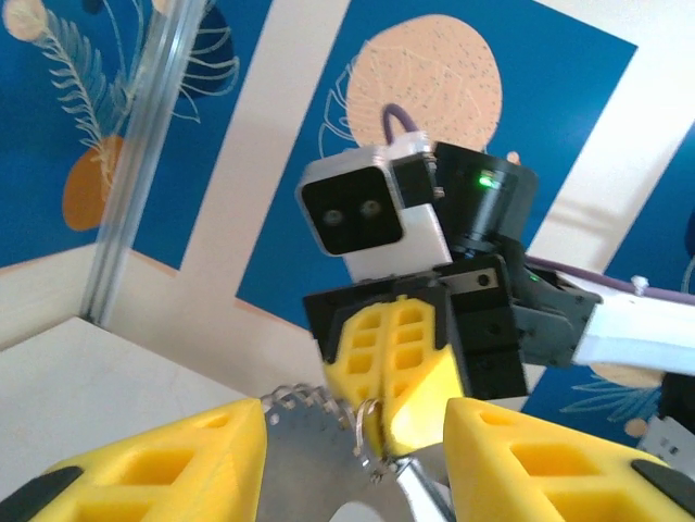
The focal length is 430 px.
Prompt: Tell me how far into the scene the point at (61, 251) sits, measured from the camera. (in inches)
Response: roughly 25.9 inches

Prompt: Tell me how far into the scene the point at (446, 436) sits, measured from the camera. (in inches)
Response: roughly 3.6 inches

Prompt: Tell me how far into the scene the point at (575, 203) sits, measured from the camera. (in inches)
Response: roughly 26.2 inches

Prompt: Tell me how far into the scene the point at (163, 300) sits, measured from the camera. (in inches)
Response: roughly 30.8 inches

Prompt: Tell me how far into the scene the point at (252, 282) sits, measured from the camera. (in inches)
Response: roughly 29.7 inches

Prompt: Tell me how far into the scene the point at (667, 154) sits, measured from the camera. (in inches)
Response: roughly 25.1 inches

